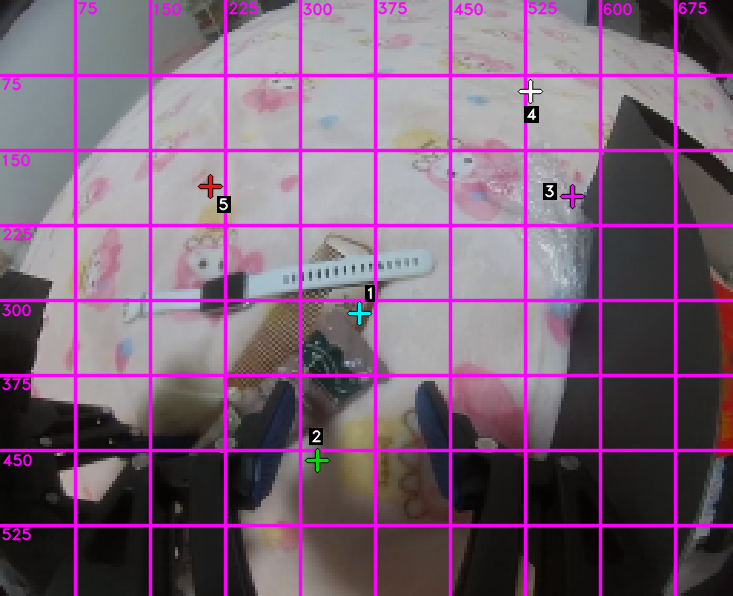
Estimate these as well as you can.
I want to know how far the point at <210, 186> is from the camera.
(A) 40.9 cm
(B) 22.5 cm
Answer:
B
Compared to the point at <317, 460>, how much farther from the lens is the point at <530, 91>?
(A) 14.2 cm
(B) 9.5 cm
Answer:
B
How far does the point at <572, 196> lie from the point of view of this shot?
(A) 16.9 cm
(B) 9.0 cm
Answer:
A
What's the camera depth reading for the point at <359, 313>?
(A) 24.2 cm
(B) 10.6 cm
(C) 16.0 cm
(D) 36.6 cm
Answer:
C
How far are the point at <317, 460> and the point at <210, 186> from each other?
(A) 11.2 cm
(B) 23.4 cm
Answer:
B
